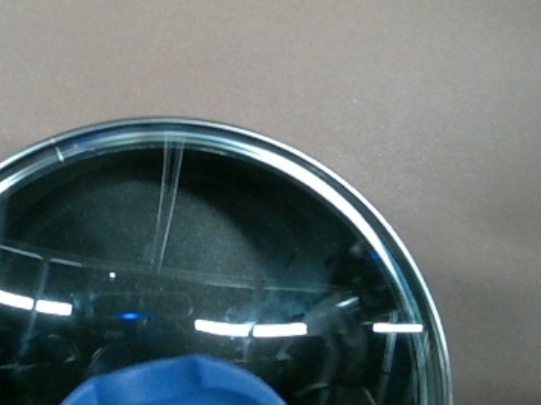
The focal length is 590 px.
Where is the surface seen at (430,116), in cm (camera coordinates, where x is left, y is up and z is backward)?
(-7.2, 3.9, -27.7)

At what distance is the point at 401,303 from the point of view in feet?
0.61

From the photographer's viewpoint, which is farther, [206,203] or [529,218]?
[529,218]

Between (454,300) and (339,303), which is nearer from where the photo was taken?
(339,303)

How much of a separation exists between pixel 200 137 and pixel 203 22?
0.10 meters

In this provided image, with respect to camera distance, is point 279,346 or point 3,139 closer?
point 279,346

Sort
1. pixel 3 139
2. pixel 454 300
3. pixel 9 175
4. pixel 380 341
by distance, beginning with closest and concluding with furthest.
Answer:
pixel 9 175 → pixel 380 341 → pixel 3 139 → pixel 454 300

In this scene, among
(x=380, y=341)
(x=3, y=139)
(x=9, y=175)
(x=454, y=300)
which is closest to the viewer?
(x=9, y=175)

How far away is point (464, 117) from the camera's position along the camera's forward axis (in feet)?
0.92

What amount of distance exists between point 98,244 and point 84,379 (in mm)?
43

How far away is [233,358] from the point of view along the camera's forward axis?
0.19m

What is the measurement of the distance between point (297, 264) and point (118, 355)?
2.57 inches

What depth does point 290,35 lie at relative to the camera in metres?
0.26

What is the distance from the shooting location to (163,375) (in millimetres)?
121

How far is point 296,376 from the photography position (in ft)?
0.61

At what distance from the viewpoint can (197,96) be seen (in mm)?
254

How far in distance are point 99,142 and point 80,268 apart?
0.153 feet

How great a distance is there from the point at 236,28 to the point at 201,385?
17.8cm

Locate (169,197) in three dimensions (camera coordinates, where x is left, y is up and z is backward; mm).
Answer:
(34, 2, -194)

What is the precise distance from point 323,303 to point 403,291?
25 millimetres

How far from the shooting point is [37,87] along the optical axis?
0.784ft

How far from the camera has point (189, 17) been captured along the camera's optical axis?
0.830 feet

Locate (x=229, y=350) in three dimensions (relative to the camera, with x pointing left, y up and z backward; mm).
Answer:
(14, -49, -196)
